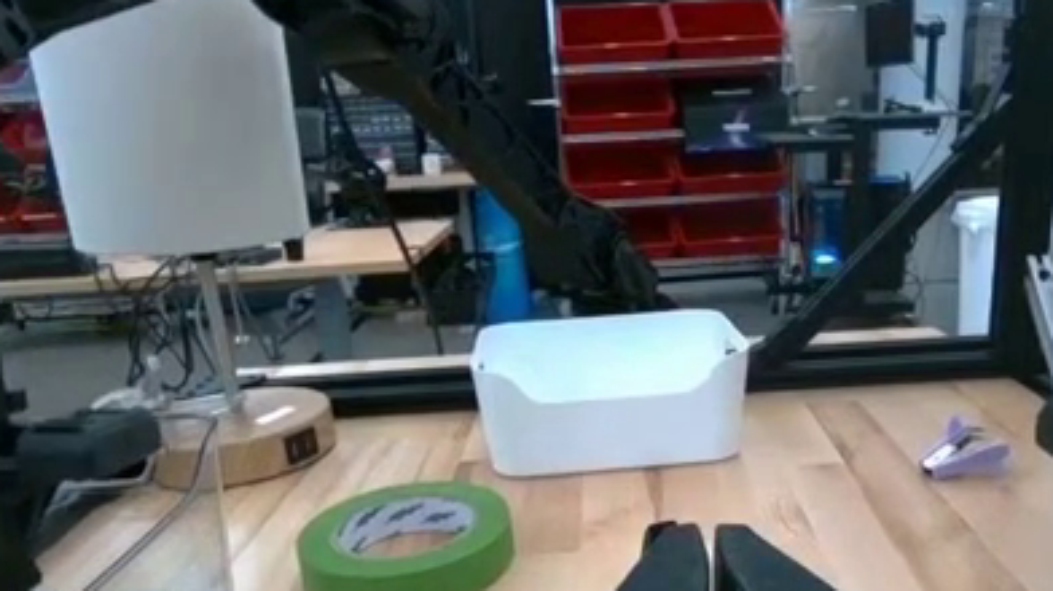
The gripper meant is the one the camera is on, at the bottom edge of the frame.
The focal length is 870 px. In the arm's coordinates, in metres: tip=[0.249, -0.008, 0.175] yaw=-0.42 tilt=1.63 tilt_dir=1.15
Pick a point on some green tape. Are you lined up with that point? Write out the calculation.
Green tape: at (361, 584)
Spot straight below the gripper: below the picture
Offset right in the picture: about -0.158 m
Offset up in the picture: about 0.307 m
Picture right, in the arm's axes = (cos(yaw), sin(yaw)) = (cos(-0.42), sin(-0.42)) = (0.913, -0.408)
Picture up, in the arm's axes = (-sin(yaw), cos(yaw)) = (0.408, 0.913)
Move = offset right * picture right + offset up * picture up = -0.158 * (0.913, -0.408) + 0.307 * (0.408, 0.913) = (-0.019, 0.345) m
Target = tip + move = (0.249, -0.008) + (-0.019, 0.345) = (0.230, 0.337) m
Length of the move = sqrt((-0.019)^2 + 0.345^2) = 0.346 m
Lined up (within 0.02 m)? 0.346 >= 0.02, so no
